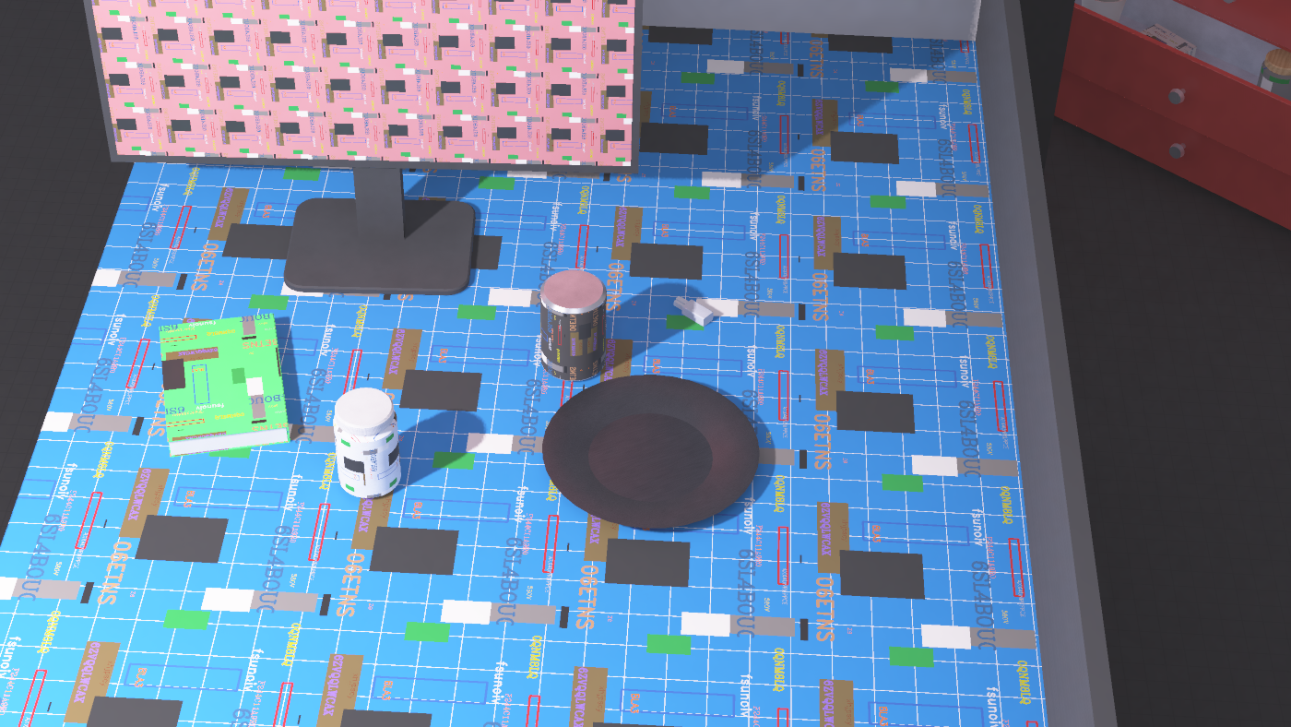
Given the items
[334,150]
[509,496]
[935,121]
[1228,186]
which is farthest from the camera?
[1228,186]

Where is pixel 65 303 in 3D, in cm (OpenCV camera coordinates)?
(-96.8, -10.1, 375.8)

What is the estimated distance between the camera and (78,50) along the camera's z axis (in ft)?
14.080

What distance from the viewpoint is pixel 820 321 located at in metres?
2.638

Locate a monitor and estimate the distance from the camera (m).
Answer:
(373, 110), 2.571 m

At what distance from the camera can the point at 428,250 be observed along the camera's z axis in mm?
2700

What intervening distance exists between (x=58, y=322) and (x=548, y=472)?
157.3 centimetres

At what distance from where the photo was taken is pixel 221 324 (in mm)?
2573

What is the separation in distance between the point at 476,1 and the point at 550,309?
0.348 meters

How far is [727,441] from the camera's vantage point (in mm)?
2473

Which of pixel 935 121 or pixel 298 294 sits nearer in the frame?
pixel 298 294

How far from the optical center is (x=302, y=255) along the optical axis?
268.9 centimetres

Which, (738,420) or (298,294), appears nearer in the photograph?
(738,420)

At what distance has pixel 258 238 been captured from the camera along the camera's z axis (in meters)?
2.725

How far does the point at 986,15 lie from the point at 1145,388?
93.7 cm

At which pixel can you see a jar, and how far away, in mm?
[367, 443], 2347 mm

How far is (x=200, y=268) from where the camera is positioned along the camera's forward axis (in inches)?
105.55

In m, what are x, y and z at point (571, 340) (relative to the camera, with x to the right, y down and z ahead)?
(-0.083, -0.025, 2.505)

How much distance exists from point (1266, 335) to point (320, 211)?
1769 millimetres
